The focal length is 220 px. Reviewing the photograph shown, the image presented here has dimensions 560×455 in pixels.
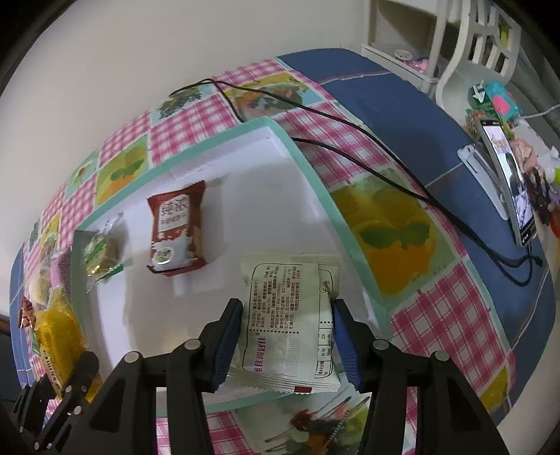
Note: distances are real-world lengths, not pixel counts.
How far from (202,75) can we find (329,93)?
0.253 metres

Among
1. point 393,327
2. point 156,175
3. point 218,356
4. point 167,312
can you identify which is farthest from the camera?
point 156,175

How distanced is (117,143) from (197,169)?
223 millimetres

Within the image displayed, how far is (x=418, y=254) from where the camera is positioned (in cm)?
15.9

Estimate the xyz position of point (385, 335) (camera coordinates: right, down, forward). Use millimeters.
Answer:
(67, 58, 122)

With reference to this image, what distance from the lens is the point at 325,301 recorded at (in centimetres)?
11.2

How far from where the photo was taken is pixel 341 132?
8.33 inches

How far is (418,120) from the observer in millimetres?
216

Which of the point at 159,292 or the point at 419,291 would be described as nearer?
the point at 419,291

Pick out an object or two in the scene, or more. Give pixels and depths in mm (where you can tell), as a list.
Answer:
- round green-and-white pastry (100, 252): 170 mm
- stand (487, 180)
- tray (266, 196): 189 mm
- red milk-biscuit packet (177, 231): 159 mm
- yellow packet (58, 336)
- pale white snack packet (291, 315): 110 mm

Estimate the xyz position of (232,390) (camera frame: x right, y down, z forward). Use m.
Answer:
(-0.040, 0.113, 0.138)

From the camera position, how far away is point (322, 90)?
0.797 ft

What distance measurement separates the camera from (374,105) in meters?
0.228

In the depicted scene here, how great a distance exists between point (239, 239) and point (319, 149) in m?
0.122

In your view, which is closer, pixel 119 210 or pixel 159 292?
pixel 159 292

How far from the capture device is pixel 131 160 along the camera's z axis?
0.774ft

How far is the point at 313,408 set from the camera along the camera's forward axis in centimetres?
12.7

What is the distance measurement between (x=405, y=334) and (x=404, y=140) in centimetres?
21.0
